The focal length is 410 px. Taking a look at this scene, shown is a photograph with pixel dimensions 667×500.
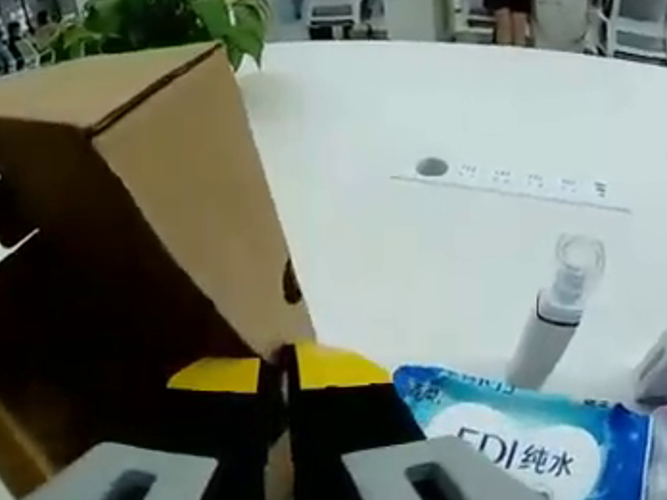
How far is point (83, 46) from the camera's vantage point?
49.7 cm

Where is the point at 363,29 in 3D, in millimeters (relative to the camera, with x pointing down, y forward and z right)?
(-1791, 2969, 290)

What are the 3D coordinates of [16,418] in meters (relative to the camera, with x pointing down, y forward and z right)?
(0.159, 0.238, -0.249)

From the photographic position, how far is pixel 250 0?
1.874ft

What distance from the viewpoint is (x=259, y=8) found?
23.51 inches

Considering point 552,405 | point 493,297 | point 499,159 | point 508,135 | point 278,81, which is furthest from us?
point 278,81

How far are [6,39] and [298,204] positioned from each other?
6.514 metres

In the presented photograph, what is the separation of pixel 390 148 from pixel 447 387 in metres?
0.365

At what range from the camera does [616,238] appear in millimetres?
338

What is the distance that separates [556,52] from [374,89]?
1.605 feet

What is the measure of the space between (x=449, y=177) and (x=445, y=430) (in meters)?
0.318

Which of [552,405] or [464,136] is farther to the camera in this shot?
[464,136]

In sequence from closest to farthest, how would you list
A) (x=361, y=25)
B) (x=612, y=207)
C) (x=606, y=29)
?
(x=612, y=207), (x=606, y=29), (x=361, y=25)

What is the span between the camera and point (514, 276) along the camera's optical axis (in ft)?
1.089

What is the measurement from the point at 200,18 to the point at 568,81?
669 millimetres

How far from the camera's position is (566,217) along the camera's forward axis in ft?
1.227

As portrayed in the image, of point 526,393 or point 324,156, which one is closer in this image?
point 526,393

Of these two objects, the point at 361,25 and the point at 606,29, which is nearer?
the point at 606,29

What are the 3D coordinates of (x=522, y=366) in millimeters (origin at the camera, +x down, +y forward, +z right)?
(80, 234, 122)

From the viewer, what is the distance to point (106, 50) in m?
0.494

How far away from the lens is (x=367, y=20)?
291.1 centimetres

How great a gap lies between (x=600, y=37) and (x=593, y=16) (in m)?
0.306

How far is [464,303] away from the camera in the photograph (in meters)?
0.321
